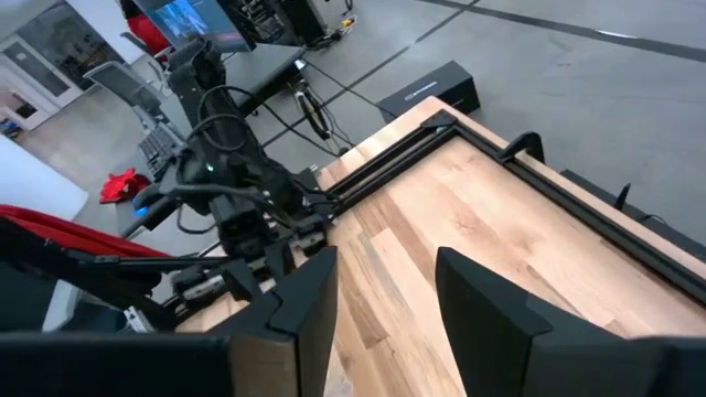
> Where along the depth axis is the spot at (259, 47), counting from the camera?
4.3 feet.
> Hey, which is nearer the camera, the spot at (506, 107) or the spot at (313, 49)?
The spot at (506, 107).
> Find the depth of the spot at (201, 285).
2.4 feet.
> As seen in the photo, which lies farther from the camera: the spot at (72, 55) or the spot at (284, 203)?
The spot at (72, 55).
> Depth to the spot at (137, 159), please.
4.2 feet.
